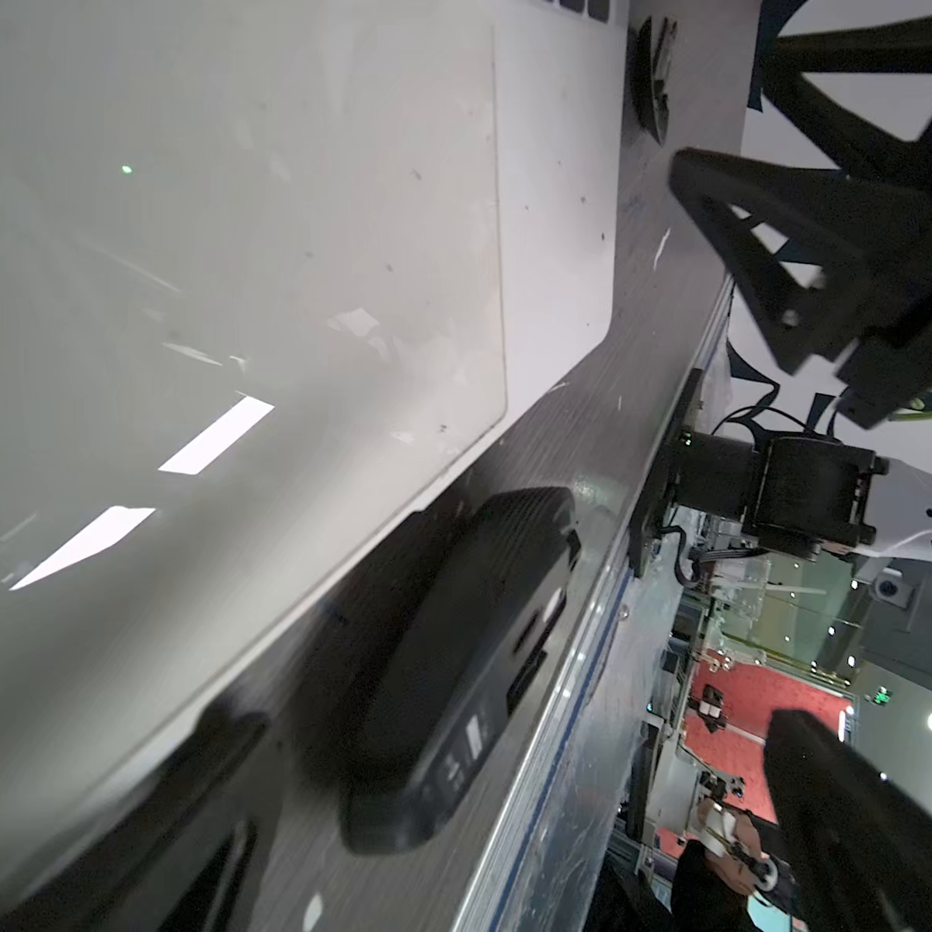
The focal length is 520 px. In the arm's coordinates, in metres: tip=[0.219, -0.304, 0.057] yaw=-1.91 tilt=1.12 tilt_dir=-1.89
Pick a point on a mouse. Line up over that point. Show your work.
Mouse: at (457, 669)
Where the gripper would land: (336, 657)
Gap right in the image: about 0.012 m
Gap up in the image: about -0.005 m
Image right, in the arm's axes = (cos(yaw), sin(yaw)) = (cos(-1.91), sin(-1.91)) = (-0.333, -0.943)
Image up, in the arm's axes = (-sin(yaw), cos(yaw)) = (0.943, -0.333)
Move = gap right * image right + gap up * image up = 0.012 * (-0.333, -0.943) + (-0.005) * (0.943, -0.333) = (-0.009, -0.010) m
New position = tip + move = (0.219, -0.304) + (-0.009, -0.010) = (0.210, -0.314) m
Distance to move = sqrt((-0.009)^2 + (-0.010)^2) = 0.013 m
Already lined up (within 0.02 m)? 0.013 < 0.02, so yes
